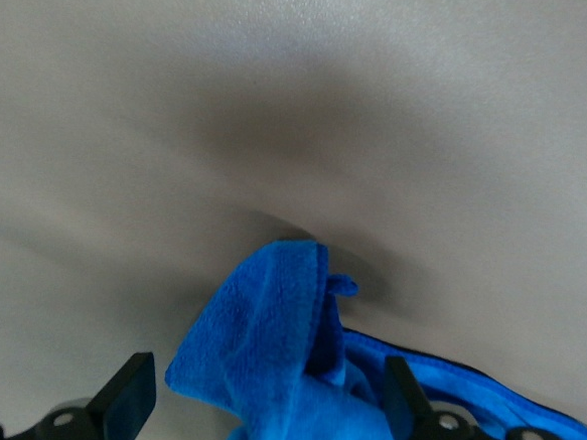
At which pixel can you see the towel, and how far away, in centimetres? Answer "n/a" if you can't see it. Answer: (267, 351), 15.4 centimeters
